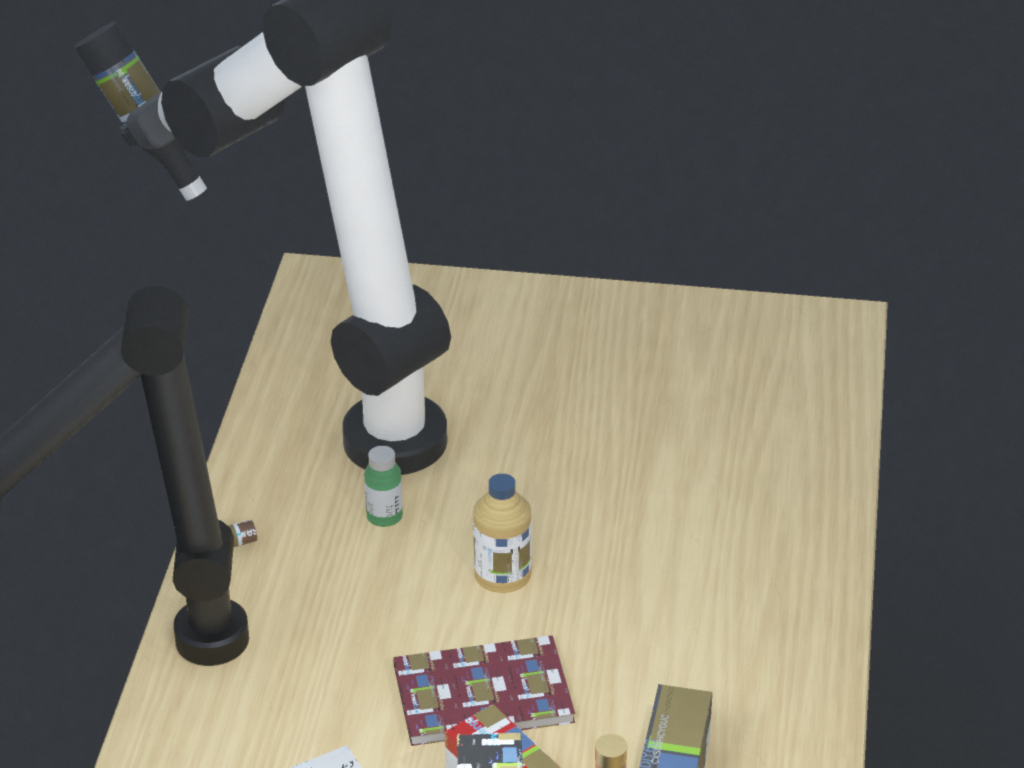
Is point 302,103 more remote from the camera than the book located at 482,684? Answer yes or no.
Yes
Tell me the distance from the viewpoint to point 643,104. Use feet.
Around 15.7 ft
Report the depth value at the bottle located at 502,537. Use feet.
Around 9.2 ft
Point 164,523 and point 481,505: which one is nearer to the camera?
Point 481,505
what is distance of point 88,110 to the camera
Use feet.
Around 15.7 ft
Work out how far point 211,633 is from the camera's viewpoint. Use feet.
Around 9.1 ft
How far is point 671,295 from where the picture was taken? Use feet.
Around 10.8 ft
